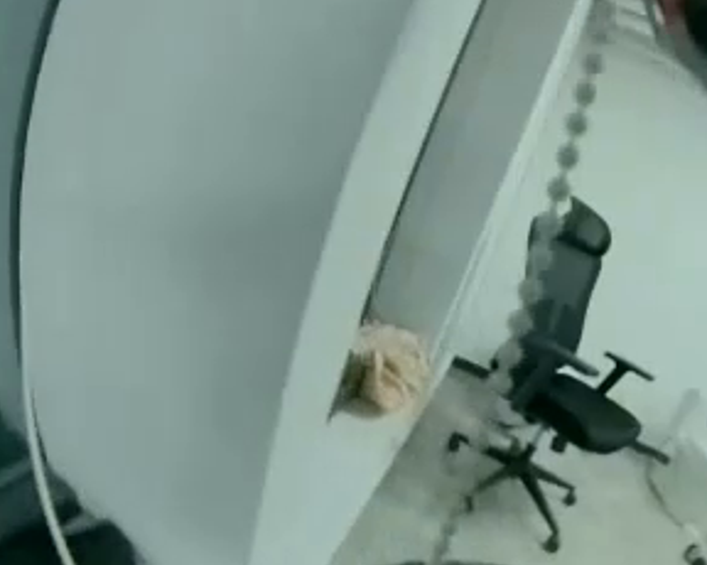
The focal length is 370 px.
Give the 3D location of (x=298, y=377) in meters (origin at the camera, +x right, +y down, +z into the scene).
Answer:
(-0.033, 0.053, 0.208)

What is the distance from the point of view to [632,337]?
1888 millimetres

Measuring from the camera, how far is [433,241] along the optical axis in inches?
36.46

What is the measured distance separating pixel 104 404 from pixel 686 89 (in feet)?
9.37

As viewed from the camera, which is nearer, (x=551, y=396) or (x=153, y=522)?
(x=153, y=522)

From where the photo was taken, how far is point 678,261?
1754 mm

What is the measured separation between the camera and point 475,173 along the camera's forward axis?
2.857 feet

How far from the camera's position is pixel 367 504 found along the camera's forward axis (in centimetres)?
96.4

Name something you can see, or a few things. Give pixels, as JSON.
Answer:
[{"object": "bead chain", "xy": [558, 190]}]

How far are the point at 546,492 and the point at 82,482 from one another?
5.403 feet

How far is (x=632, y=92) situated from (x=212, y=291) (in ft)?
8.47

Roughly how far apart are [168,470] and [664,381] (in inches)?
105.39

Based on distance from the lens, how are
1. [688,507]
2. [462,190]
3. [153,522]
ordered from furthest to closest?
[688,507], [462,190], [153,522]

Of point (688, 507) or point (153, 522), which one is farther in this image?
point (688, 507)

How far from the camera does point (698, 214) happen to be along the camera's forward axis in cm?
168.9

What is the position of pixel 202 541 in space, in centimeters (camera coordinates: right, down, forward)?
(-13.9, 21.2, 25.9)

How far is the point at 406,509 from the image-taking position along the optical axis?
3.249ft

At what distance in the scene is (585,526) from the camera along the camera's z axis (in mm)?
1135
